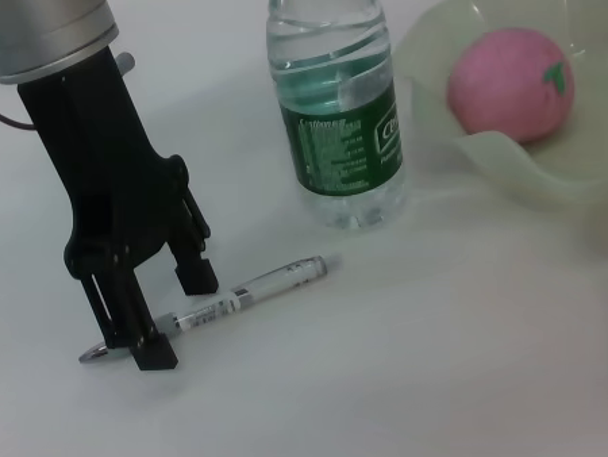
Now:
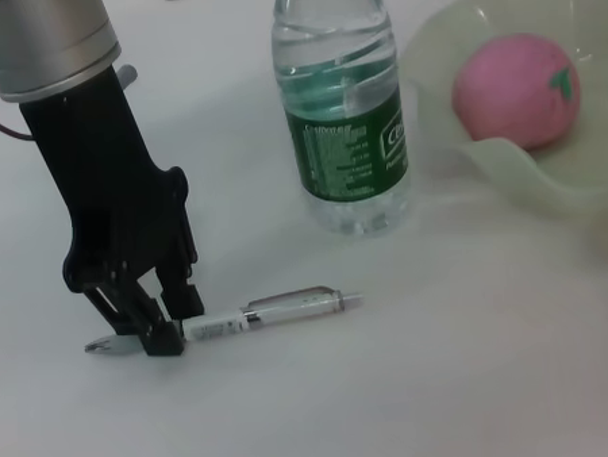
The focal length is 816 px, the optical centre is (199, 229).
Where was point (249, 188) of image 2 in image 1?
[245, 183]
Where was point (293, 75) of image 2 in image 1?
[288, 69]
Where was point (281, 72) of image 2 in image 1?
[276, 66]
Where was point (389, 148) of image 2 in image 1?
[384, 142]
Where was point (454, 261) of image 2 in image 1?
[449, 255]
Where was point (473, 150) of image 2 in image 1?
[467, 144]
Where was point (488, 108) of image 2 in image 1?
[482, 103]
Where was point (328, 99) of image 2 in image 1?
[323, 93]
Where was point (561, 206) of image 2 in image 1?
[555, 199]
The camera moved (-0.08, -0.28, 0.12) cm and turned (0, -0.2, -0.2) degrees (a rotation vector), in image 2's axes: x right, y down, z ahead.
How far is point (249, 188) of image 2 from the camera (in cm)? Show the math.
Same point in image 1: (245, 183)
Lens distortion: small
With the camera's turn undone = (245, 183) rotated by (0, 0.2, 0.2) degrees = (248, 183)
Disparity in y = 183 - 188 = -5 px, too small to triangulate
Estimated depth ≈ 51.7 cm
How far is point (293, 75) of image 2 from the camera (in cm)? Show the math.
Same point in image 1: (288, 69)
Lens distortion: small
With the camera's turn undone = (288, 69) rotated by (0, 0.2, 0.2) degrees = (291, 69)
Disparity in y = 69 - 75 = -6 px, too small to triangulate
Estimated depth ≈ 40.1 cm
